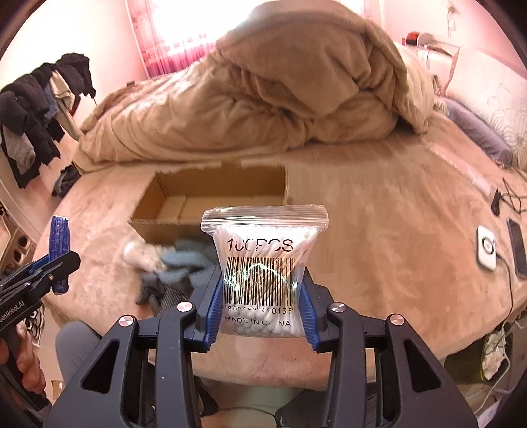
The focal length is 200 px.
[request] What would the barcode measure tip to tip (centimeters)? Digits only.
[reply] 3.6
